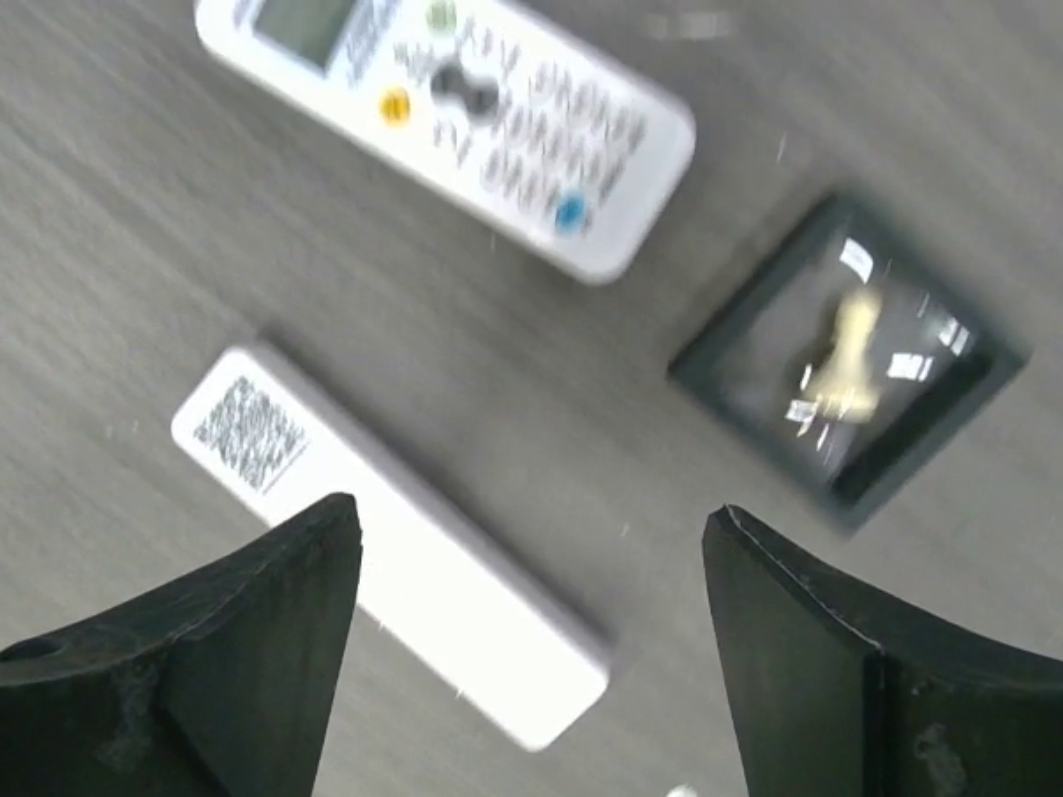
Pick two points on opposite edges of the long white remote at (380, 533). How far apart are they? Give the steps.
Real size ≈ 14.8 cm
Endpoints: (204, 378), (583, 711)
Size in the image = √((583 − 204)² + (711 − 378)²) = 505 px
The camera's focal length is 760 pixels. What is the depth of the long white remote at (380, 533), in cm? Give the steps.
Depth = focal length × real size / size in the image = 760 × 14.8 / 505 = 22.3 cm
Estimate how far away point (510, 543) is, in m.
0.244
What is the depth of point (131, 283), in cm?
23.5
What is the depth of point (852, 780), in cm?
7.8
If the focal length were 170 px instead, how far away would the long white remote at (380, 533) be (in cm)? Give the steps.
Depth = focal length × real size / size in the image = 170 × 14.8 / 505 = 5.0 cm
